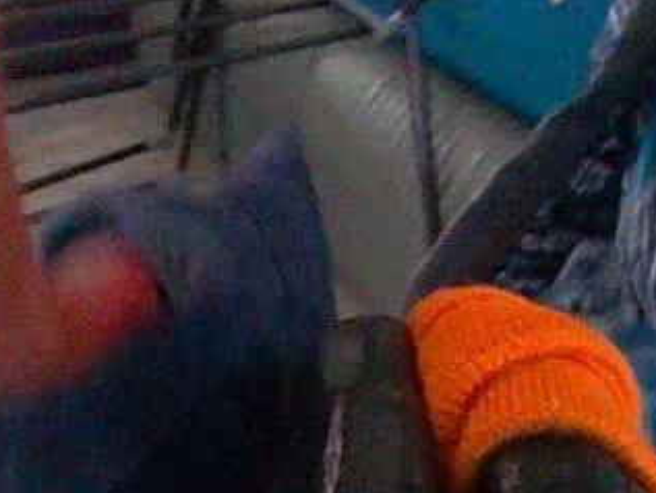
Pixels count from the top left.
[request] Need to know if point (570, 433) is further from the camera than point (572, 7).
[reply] No.
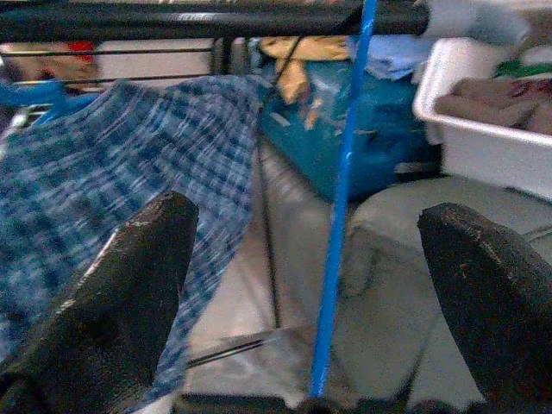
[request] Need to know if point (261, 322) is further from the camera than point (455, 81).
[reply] Yes.
